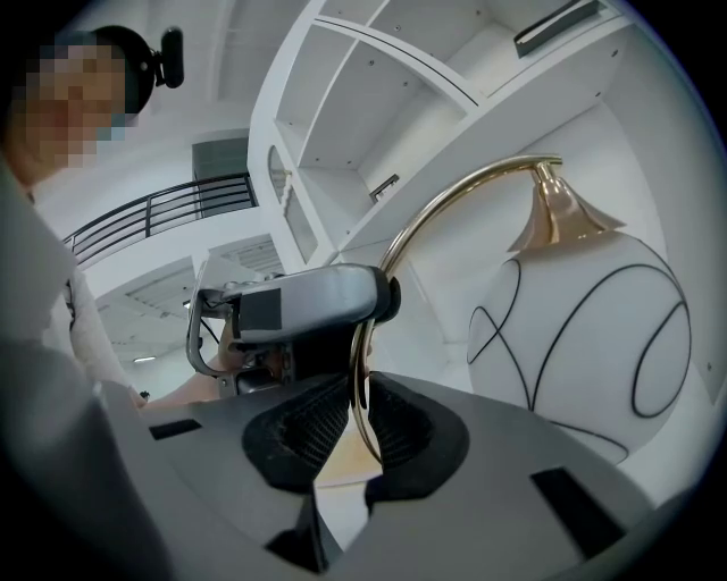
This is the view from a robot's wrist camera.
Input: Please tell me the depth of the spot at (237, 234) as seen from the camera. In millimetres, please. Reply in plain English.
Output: The camera sees the spot at (237, 234) at a depth of 1813 millimetres.
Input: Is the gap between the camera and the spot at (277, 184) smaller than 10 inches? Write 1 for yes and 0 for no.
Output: 0
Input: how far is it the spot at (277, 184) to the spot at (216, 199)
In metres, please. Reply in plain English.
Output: A straight line from the spot at (277, 184) to the spot at (216, 199) would be 2.395 metres long.
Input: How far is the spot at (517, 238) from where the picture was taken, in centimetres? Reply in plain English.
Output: From where the picture was taken, the spot at (517, 238) is about 32.2 centimetres away.
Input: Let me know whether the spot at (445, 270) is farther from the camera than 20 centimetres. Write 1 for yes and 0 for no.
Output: 1
